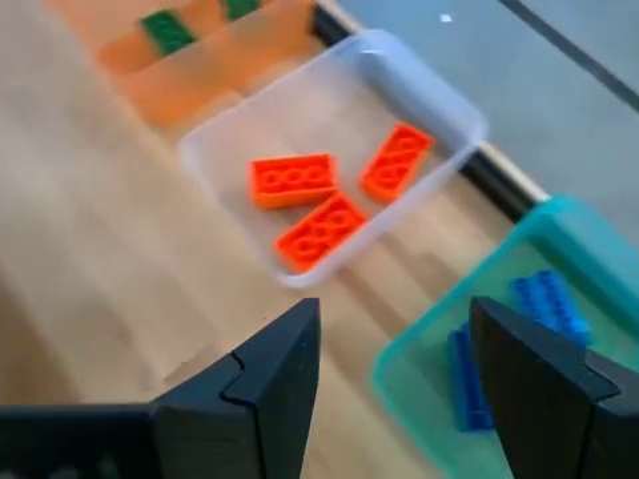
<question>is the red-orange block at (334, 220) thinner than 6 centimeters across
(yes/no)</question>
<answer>yes</answer>
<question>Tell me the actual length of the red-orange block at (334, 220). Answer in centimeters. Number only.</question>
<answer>6.6</answer>
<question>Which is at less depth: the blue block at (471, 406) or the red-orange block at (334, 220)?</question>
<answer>blue block</answer>
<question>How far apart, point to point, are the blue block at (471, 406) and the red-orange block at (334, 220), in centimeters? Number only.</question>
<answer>15.6</answer>
